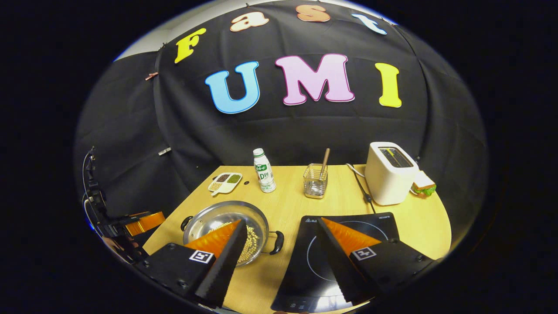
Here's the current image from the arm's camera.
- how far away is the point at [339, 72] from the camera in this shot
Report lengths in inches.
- 21.5 in
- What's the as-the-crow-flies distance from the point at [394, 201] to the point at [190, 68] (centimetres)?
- 129.0 cm
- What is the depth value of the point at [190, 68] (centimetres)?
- 56.2 cm
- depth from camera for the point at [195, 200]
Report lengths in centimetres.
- 54.3 cm
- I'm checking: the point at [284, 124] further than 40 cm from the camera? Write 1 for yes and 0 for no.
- 1
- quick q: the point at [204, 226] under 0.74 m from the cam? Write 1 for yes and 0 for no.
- 1
